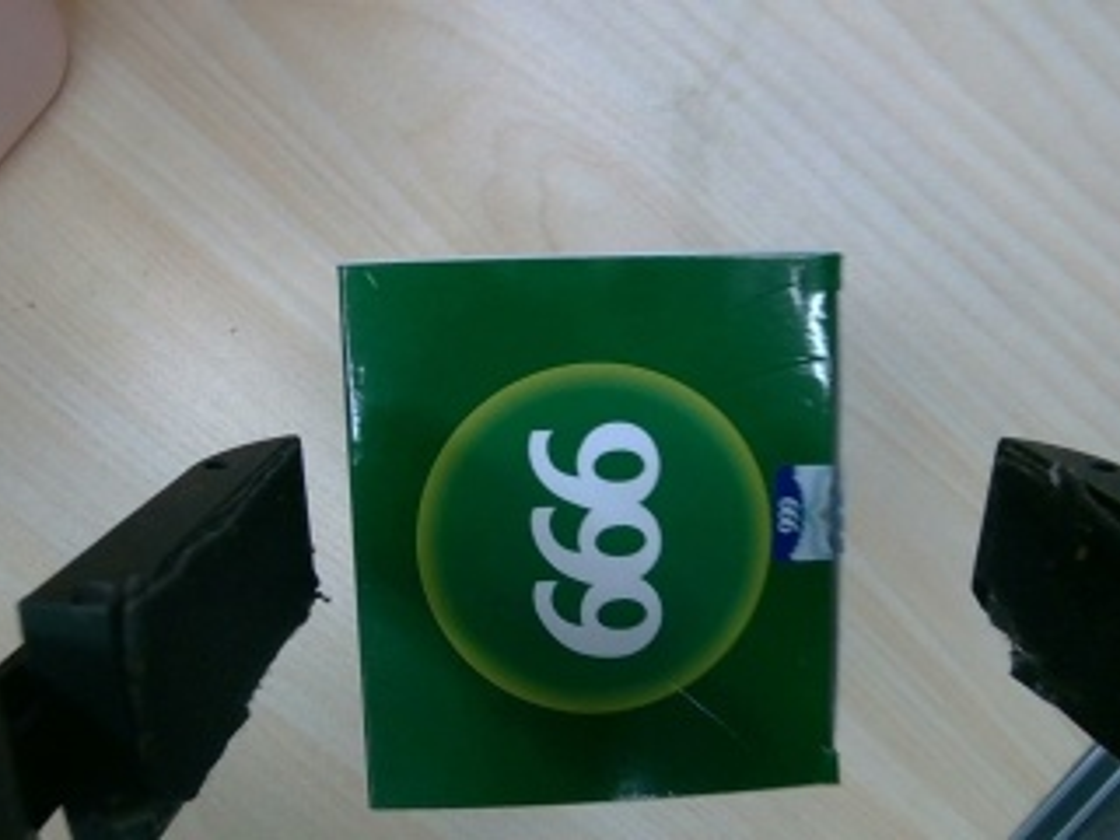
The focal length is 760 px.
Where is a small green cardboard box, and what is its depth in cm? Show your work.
Pixel: (593, 393)
Edges: (356, 537), (839, 520)
Size in the image = sqrt((839 - 356)^2 + (537 - 520)^2) = 483 px
Actual size ≈ 7.4 cm
Distance from the camera = focal length * actual size / size in the image = 760 * 7.4 / 483 = 11.6 cm
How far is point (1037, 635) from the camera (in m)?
0.081
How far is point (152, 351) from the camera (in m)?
0.184
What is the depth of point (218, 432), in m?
0.186
